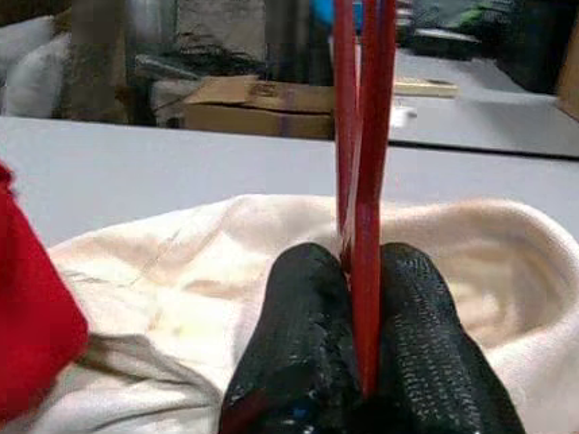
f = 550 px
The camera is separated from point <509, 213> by 152 mm.
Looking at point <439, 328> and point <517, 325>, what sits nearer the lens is point <439, 328>.
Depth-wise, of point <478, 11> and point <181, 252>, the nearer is point <181, 252>.
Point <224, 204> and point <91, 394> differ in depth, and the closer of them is point <91, 394>.
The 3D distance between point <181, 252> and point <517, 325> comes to 216 mm.
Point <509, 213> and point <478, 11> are 1299 mm apart.
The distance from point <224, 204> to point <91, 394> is 181 mm.
